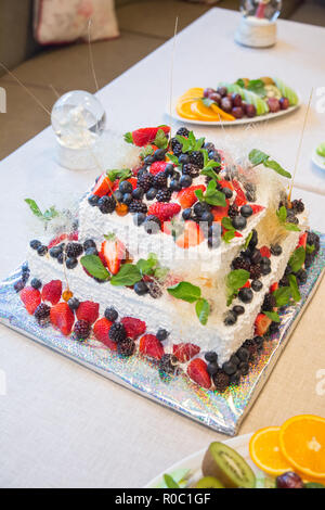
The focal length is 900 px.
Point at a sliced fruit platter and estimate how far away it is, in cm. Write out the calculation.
Location: (237, 102)
Edges: (174, 109), (297, 96)
Span in pixels = sqrt((297 - 174)**2 + (109 - 96)**2) = 124 px
Real span ~ 23.1 cm
Distance from the camera = focal length * real span / span in pixels = 900 * 23.1 / 124 = 167.7 cm
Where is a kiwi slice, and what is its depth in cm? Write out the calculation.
Location: (228, 467)
Edges: (206, 451), (254, 486)
Span in pixels = sqrt((254 - 206)**2 + (486 - 451)**2) = 59 px
Real span ~ 6.4 cm
Distance from the camera = focal length * real span / span in pixels = 900 * 6.4 / 59 = 97.6 cm
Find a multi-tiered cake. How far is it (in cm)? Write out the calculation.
Location: (176, 258)
Edges: (22, 300), (306, 224)
Span in pixels = sqrt((306 - 22)**2 + (300 - 224)**2) = 294 px
Real span ~ 38.4 cm
Distance from the camera = focal length * real span / span in pixels = 900 * 38.4 / 294 = 117.6 cm
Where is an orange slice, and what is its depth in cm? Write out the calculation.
Location: (268, 451)
Edges: (259, 430), (277, 475)
Span in pixels = sqrt((277 - 259)**2 + (475 - 430)**2) = 48 px
Real span ~ 5.6 cm
Distance from the camera = focal length * real span / span in pixels = 900 * 5.6 / 48 = 105.0 cm
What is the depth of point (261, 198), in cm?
123.2
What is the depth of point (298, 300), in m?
1.245
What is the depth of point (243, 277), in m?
1.141
